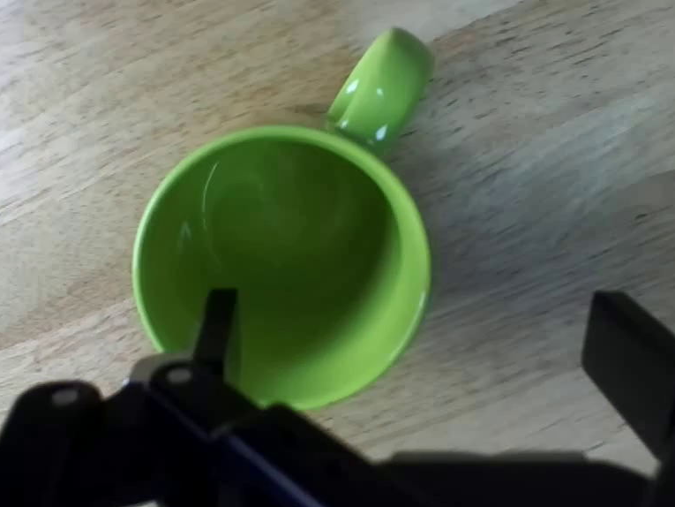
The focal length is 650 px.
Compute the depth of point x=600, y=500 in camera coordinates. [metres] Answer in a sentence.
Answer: The estimated depth of point x=600, y=500 from the camera is 0.092 m.
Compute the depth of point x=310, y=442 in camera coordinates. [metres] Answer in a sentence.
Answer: The estimated depth of point x=310, y=442 from the camera is 0.091 m.
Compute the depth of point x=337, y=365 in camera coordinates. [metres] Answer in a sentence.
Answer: The estimated depth of point x=337, y=365 from the camera is 0.208 m.
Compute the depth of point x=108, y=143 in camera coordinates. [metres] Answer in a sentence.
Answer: The estimated depth of point x=108, y=143 from the camera is 0.263 m.
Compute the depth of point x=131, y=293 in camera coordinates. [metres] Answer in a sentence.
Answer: The estimated depth of point x=131, y=293 from the camera is 0.282 m.
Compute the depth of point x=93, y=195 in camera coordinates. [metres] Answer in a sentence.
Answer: The estimated depth of point x=93, y=195 from the camera is 0.269 m.
